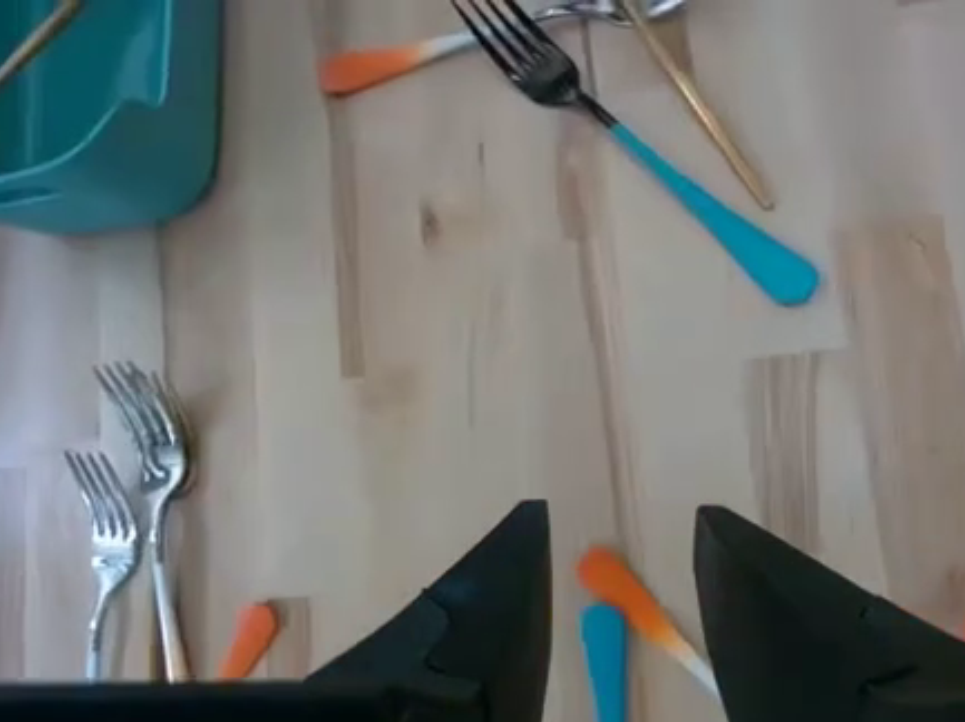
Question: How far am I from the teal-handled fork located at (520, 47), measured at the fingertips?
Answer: about 29.3 centimeters

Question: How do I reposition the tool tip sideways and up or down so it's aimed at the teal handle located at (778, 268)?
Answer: right by 8.0 centimeters and up by 0.9 centimeters

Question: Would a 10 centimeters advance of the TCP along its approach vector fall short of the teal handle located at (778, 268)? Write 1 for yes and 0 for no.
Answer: 1

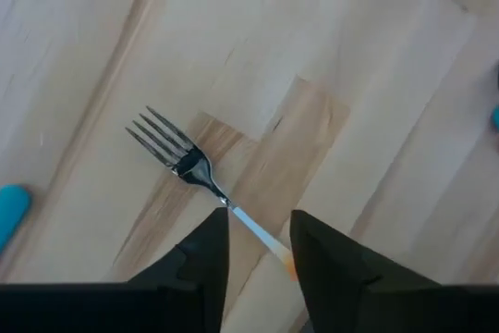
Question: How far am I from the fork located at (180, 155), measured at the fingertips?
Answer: about 9.2 centimeters

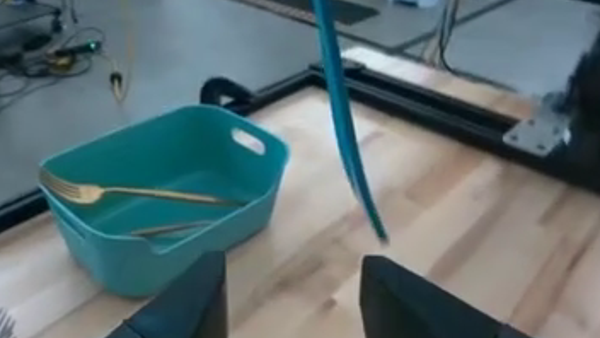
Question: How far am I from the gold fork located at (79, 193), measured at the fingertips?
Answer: about 40.9 centimeters

